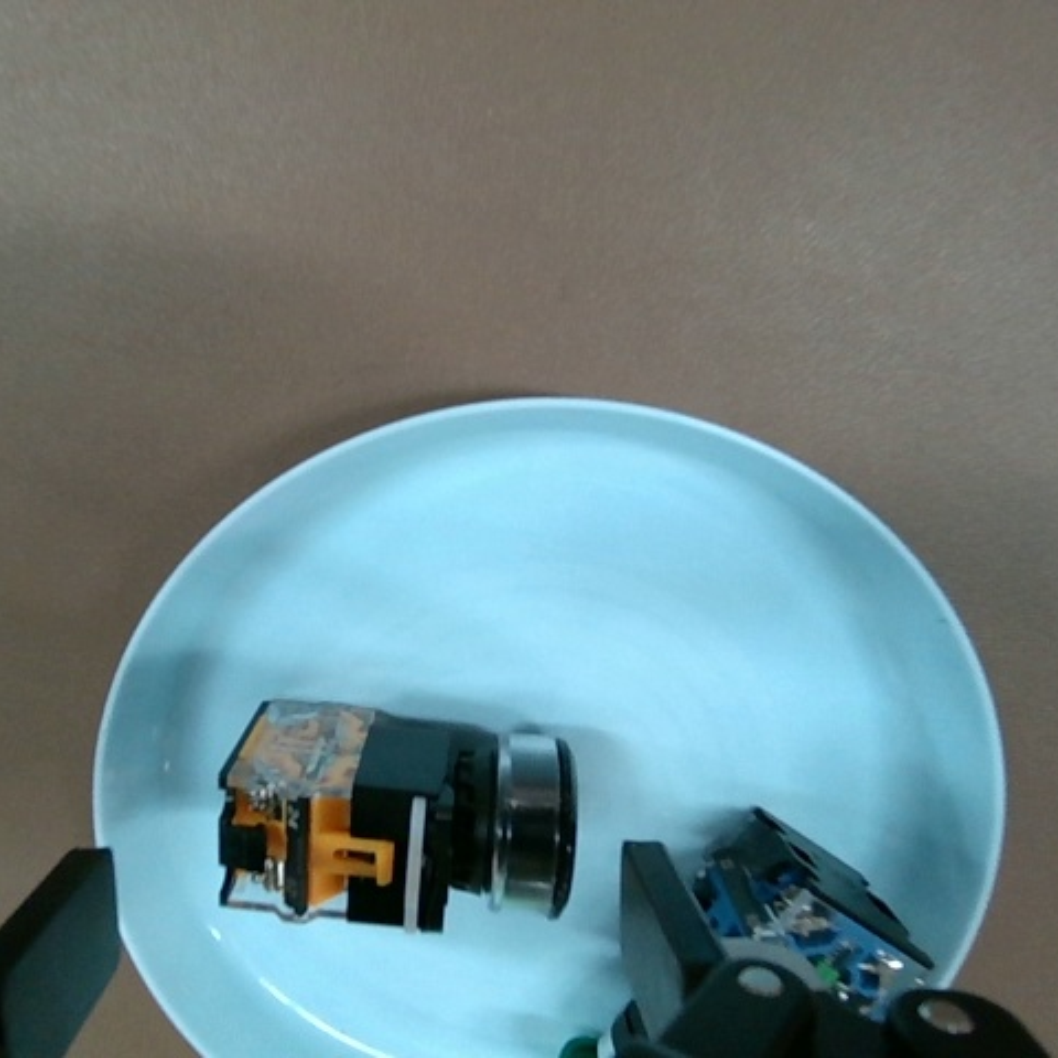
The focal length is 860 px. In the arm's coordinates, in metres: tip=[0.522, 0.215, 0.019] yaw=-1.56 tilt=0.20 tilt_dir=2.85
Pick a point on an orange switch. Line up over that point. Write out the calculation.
Orange switch: pixel (389, 821)
Spot straight below the gripper: (374, 861)
Error right in the image ≈ 0.004 m
Error up in the image ≈ 0.014 m
Image right, in the arm's axes = (cos(yaw), sin(yaw)) = (cos(-1.56), sin(-1.56)) = (0.011, -1.000)
Image up, in the arm's axes = (-sin(yaw), cos(yaw)) = (1.000, 0.011)
Move = error right × image right + error up × image up = 0.004 × (0.011, -1.000) + 0.014 × (1.000, 0.011) = (0.014, -0.004) m
New position = tip + move = (0.522, 0.215) + (0.014, -0.004) = (0.536, 0.211) m
Length of the move = √(0.014² + (-0.004)²) = 0.015 m
Lined up before moving (within 0.02 m)? 0.015 < 0.02, so yes
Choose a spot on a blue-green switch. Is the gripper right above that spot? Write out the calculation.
Blue-green switch: pixel (805, 915)
Spot straight below the gripper: (374, 861)
Error right in the image ≈ 0.084 m
Error up in the image ≈ -0.013 m
Image right, in the arm's axes = (cos(yaw), sin(yaw)) = (cos(-1.56), sin(-1.56)) = (0.011, -1.000)
Image up, in the arm's axes = (-sin(yaw), cos(yaw)) = (1.000, 0.011)
Move = error right × image right + error up × image up = 0.084 × (0.011, -1.000) + (-0.013) × (1.000, 0.011) = (-0.012, -0.084) m
New position = tip + move = (0.522, 0.215) + (-0.012, -0.084) = (0.510, 0.131) m
Length of the move = √((-0.012)² + (-0.084)²) = 0.085 m
Lined up (within 0.02 m)? 0.085 ≥ 0.02, so no
